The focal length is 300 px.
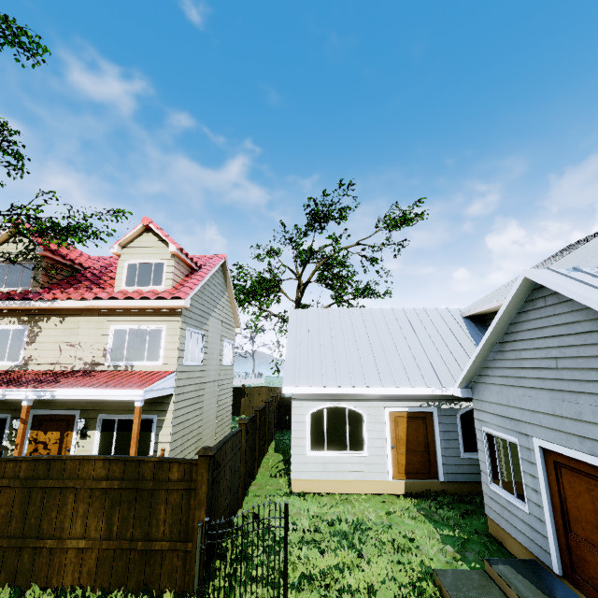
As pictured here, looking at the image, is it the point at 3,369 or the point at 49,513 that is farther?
the point at 3,369

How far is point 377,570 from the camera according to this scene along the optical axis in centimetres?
593

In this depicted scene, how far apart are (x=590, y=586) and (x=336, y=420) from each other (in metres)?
6.36

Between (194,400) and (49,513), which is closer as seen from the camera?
(49,513)

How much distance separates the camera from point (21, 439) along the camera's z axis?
817 centimetres

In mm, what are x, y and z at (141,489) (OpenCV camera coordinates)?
(-3098, 3741, 5883)

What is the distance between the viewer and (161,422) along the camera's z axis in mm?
9883

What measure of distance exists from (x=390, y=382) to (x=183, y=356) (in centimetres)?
730

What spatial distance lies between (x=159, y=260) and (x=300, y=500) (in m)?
9.50

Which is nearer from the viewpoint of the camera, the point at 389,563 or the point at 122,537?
the point at 122,537

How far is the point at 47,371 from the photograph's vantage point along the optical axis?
1025 cm

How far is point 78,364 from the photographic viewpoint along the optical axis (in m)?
10.4

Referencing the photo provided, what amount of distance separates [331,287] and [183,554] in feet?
74.4

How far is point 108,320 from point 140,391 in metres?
3.95

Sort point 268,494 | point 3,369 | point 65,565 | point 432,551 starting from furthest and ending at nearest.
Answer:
point 3,369 > point 268,494 > point 432,551 > point 65,565

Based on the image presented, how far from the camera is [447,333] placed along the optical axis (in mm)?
12227

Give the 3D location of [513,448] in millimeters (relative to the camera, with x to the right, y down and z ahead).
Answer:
(4681, 3274, 6527)

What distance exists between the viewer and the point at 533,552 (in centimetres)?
586

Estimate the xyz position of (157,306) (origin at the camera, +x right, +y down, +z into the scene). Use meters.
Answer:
(-4.97, 0.28, 10.50)

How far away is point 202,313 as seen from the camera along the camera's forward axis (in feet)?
41.8

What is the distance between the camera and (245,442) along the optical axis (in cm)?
926

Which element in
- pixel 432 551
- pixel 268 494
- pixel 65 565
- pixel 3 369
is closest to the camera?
pixel 65 565

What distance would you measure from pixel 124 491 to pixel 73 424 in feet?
19.1
